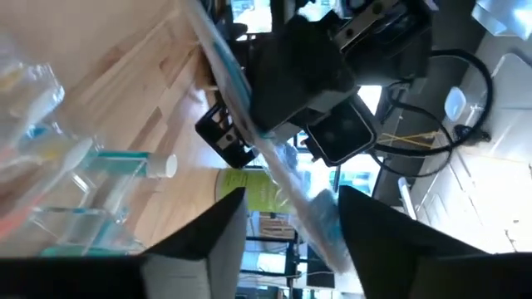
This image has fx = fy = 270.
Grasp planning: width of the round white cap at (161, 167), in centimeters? About 2.7 cm across.
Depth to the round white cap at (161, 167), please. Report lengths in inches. The round white cap at (161, 167) sits about 9.6 in away.
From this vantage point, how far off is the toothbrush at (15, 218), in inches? That's 7.4 in.
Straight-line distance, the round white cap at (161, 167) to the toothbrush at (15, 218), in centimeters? My estimate is 10.4 cm.
